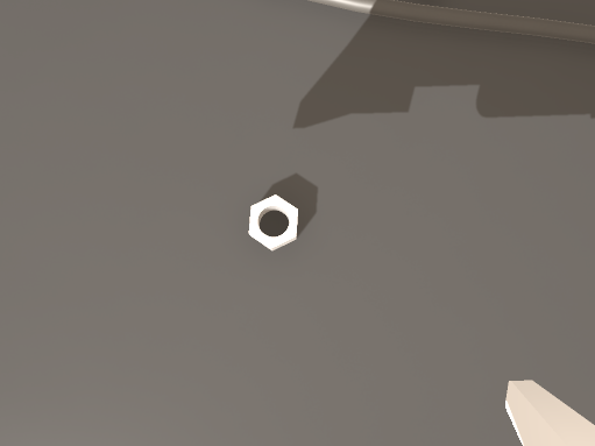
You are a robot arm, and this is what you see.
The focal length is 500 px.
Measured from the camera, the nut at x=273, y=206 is 0.17m away.
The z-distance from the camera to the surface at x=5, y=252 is 0.17m.
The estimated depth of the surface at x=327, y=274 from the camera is 0.17m.
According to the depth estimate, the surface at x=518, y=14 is 0.19m from the camera.
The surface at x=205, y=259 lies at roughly 0.17m from the camera.
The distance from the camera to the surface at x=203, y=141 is 0.18m.
